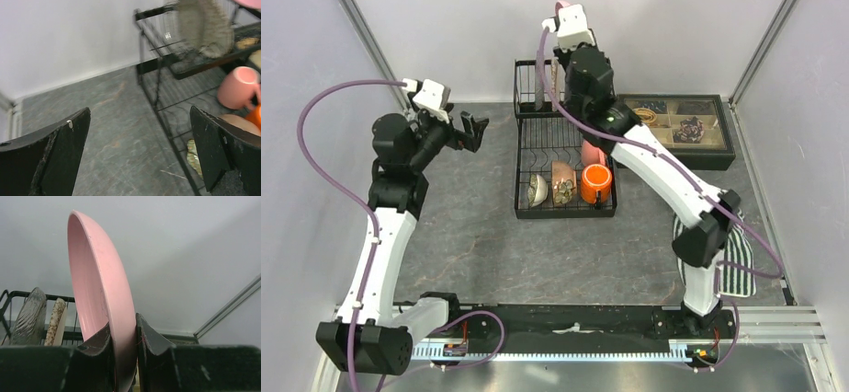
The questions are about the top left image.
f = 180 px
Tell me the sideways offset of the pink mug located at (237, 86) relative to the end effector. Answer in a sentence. The off-center distance of the pink mug located at (237, 86) from the gripper centerline is 242 millimetres right.
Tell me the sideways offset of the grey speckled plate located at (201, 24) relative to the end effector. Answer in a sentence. The off-center distance of the grey speckled plate located at (201, 24) from the gripper centerline is 105 millimetres right.
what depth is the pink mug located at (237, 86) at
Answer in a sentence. Measured from the camera, the pink mug located at (237, 86) is 435 millimetres away.
